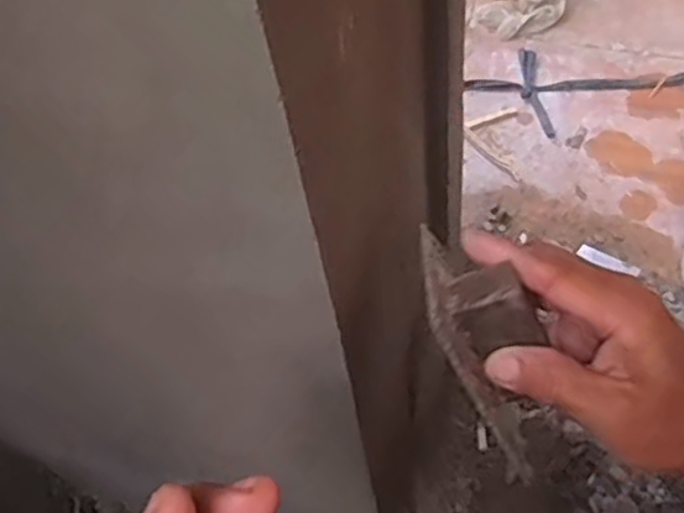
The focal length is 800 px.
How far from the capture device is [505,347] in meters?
0.347

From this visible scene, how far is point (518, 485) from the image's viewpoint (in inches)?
26.30

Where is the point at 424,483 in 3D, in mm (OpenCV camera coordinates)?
(75, 195, 699)

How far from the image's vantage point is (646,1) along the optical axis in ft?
3.426

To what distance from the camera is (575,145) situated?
3.011ft

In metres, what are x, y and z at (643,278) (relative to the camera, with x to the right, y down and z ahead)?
(0.317, 0.023, 0.807)

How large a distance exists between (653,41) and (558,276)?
2.585ft

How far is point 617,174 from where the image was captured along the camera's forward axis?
0.889 meters

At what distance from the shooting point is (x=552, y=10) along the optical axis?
39.95 inches

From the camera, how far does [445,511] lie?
688 millimetres

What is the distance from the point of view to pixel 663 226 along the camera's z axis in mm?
841

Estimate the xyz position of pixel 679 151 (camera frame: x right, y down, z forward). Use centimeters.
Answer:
(39.6, -12.3, 88.9)

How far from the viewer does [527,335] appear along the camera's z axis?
0.344 m

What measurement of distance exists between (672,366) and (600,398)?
0.111ft
